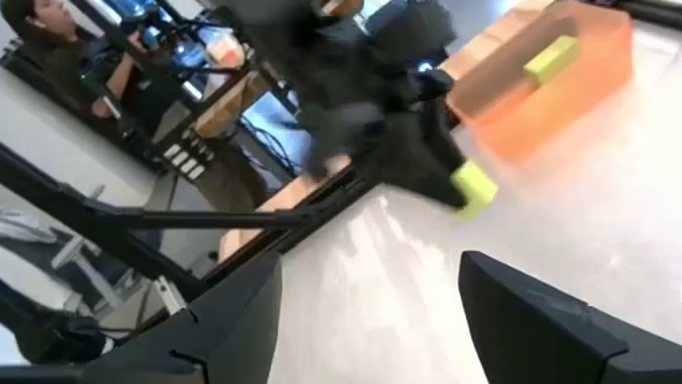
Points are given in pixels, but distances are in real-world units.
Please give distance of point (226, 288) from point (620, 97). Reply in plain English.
Taking depth into account, point (226, 288) and point (620, 97) are 516 millimetres apart.
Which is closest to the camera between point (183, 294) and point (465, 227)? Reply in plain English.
Comparing point (183, 294) with point (465, 227), the nearer to the camera is point (465, 227).
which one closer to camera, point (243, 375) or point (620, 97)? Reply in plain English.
Point (243, 375) and point (620, 97) differ in depth, and the closer of them is point (243, 375).
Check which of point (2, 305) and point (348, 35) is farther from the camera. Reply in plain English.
For point (2, 305) versus point (348, 35), the deeper object is point (2, 305).
